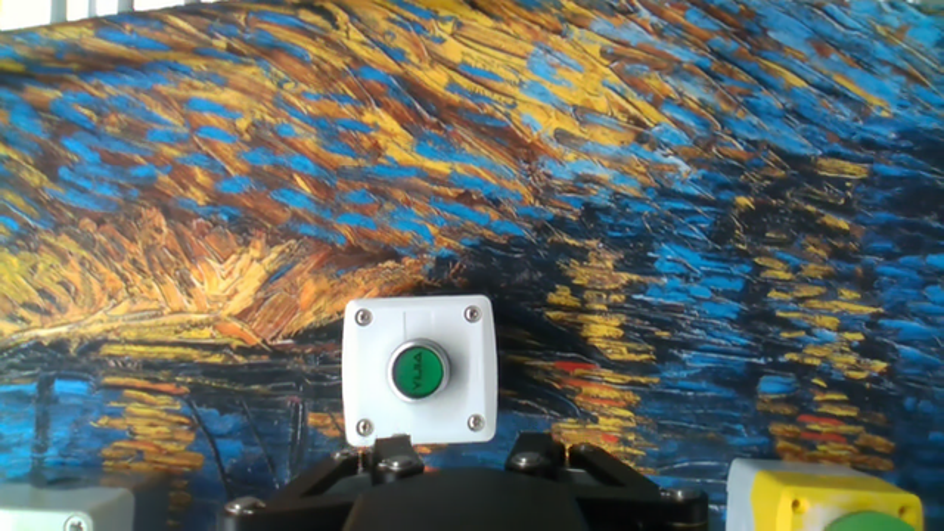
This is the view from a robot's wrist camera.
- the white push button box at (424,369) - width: 7 cm
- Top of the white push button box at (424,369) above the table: 8 cm
